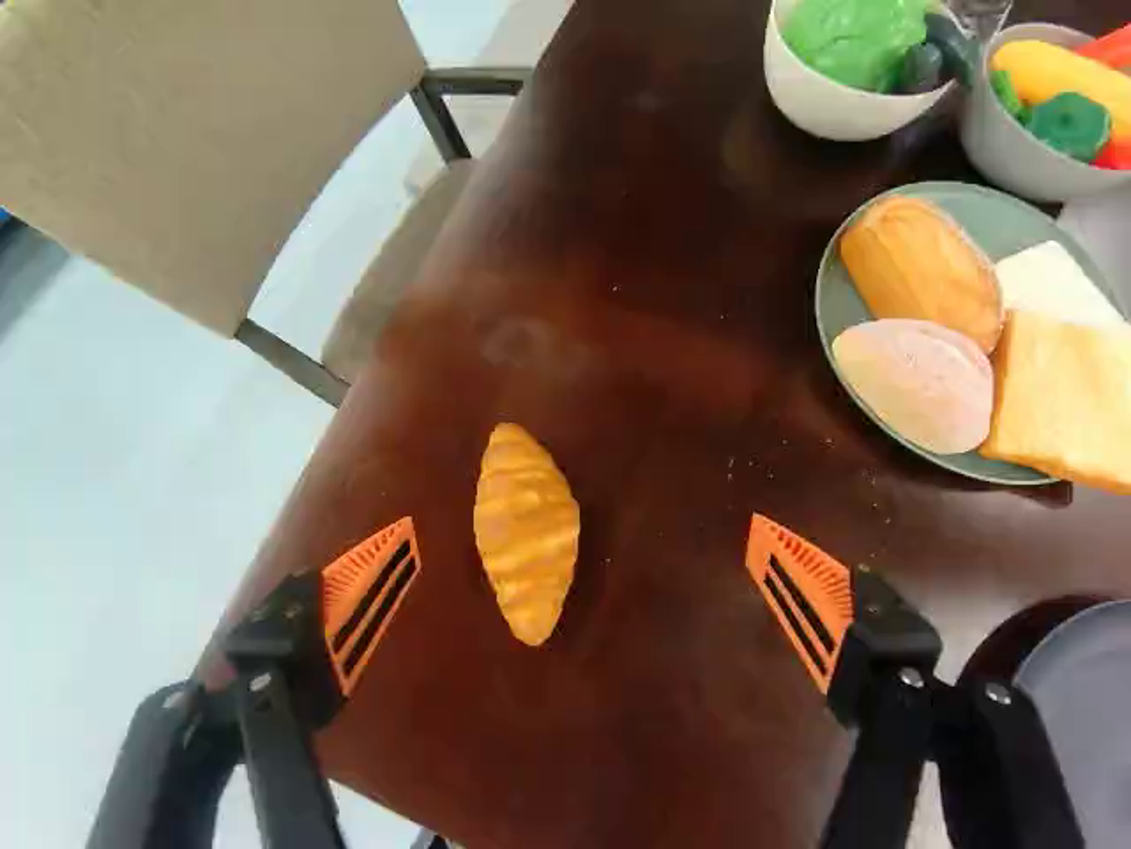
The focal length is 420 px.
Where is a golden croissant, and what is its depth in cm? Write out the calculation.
Pixel: (527, 517)
Edge pixels: (526, 434), (526, 642)
Size in pixels = 642 - 434 = 208 px
Physical size ≈ 13.4 cm
Depth = focal length × physical size / size in pixels = 420 × 13.4 / 208 = 27.1 cm
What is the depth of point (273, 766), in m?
0.085
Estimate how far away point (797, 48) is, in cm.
33.2
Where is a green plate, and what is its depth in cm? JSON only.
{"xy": [999, 221], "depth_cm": 34.6}
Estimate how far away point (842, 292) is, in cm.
33.8
